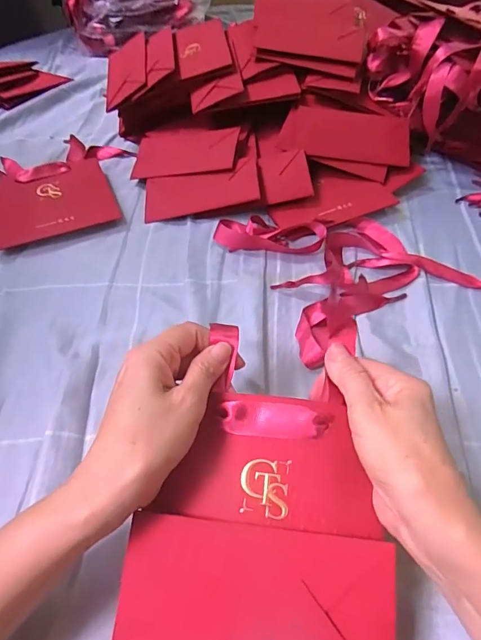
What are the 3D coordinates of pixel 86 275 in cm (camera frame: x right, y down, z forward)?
(-16.3, -4.7, 43.0)

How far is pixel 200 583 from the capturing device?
214mm

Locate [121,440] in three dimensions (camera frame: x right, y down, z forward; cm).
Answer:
(-5.9, 6.0, 20.2)

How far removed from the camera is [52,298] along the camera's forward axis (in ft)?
1.325

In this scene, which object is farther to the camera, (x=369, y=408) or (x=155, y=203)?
(x=155, y=203)

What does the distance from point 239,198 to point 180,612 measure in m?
0.391

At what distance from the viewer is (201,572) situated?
0.215 meters

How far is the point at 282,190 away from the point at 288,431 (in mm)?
321

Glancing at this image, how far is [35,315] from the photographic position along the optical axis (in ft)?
1.273

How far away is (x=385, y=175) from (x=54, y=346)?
0.419m

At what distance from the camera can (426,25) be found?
0.477 meters

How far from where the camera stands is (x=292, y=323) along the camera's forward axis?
383 millimetres

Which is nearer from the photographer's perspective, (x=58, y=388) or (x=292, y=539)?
(x=292, y=539)

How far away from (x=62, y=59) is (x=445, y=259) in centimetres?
82.2

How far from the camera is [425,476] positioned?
7.91 inches

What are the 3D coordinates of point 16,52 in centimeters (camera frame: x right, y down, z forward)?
(-46.7, -56.0, 84.9)

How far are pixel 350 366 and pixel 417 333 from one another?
146 millimetres

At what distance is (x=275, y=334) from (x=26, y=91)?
65.2cm

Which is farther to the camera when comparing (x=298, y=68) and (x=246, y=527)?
(x=298, y=68)

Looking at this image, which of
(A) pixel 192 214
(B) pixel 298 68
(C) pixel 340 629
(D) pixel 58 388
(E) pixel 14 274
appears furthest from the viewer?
(B) pixel 298 68

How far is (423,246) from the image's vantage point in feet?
1.462

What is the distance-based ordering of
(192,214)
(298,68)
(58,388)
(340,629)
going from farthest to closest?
(298,68), (192,214), (58,388), (340,629)

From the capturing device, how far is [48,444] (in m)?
0.302
